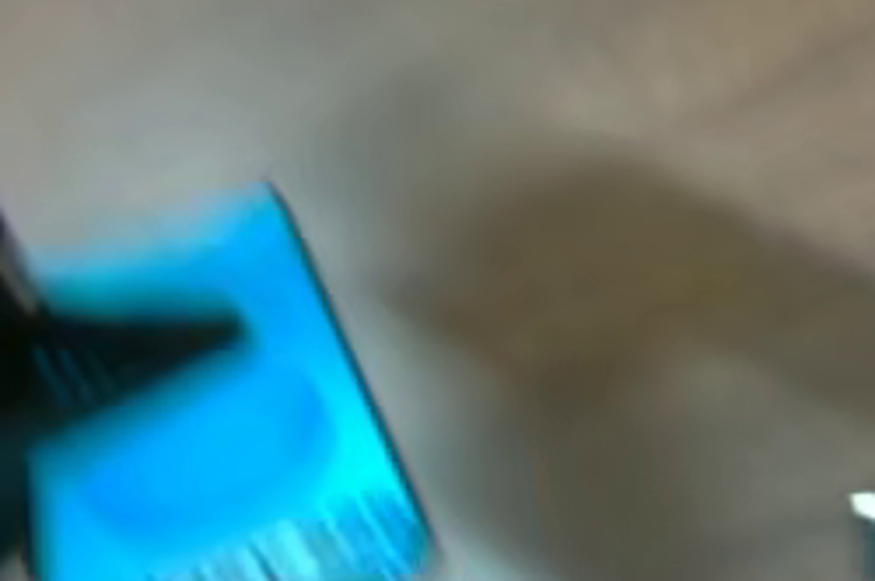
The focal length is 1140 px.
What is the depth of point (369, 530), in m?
0.200
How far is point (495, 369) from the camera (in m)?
0.388
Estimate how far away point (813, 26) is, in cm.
34.6
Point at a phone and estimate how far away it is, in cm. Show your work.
Location: (232, 523)
Opposite edges: (36, 509), (358, 373)
Apparent span = √((358 − 36)² + (509 − 373)²) = 350 px
True span ≈ 6.9 cm
Depth = focal length × true span ÷ apparent span = 1140 × 6.9 ÷ 350 = 22.5 cm
